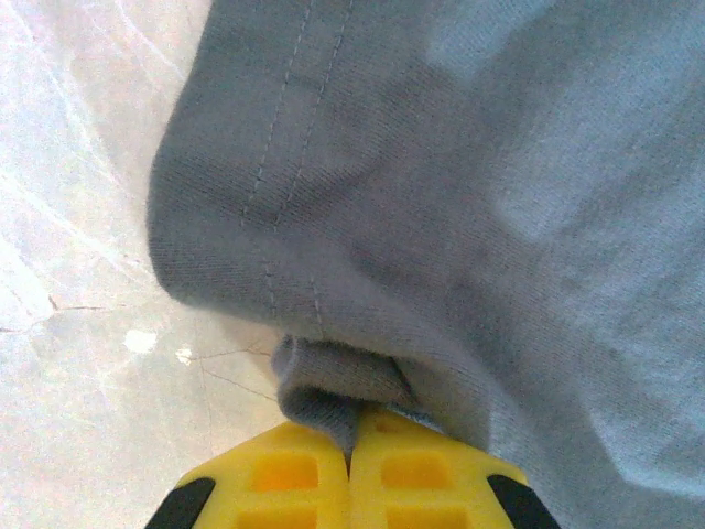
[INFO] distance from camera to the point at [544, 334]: 9.0 cm.
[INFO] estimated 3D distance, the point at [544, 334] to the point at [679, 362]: 3.3 cm.
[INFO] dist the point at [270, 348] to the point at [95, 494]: 5.3 cm.
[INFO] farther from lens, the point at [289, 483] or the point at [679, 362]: The point at [679, 362].
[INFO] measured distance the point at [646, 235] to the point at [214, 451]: 10.2 cm.
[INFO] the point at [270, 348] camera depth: 8.9 cm.
